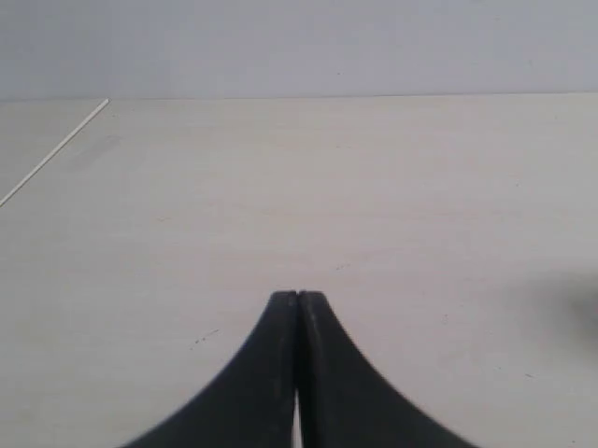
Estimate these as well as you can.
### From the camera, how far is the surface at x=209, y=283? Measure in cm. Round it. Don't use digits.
Thirty-seven centimetres

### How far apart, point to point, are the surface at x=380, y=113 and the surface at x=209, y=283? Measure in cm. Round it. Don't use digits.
Thirty-five centimetres

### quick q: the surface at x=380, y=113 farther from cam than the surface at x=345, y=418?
Yes

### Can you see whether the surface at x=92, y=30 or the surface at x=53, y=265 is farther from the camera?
The surface at x=92, y=30

